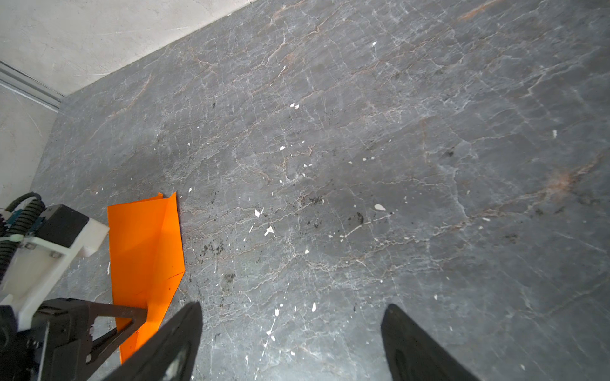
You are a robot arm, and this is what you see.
Of the two, the point at column 90, row 269 and the point at column 111, row 319, the one nearest the camera is the point at column 111, row 319.
The distance between the lens and the point at column 480, row 239 is 160 mm.
Of the point at column 165, row 177 and the point at column 397, row 215, nearest the camera position is the point at column 397, row 215.
Looking through the camera, the point at column 179, row 135 is about 326 mm away.
The point at column 422, row 118 appears at a camera distance of 199 mm.
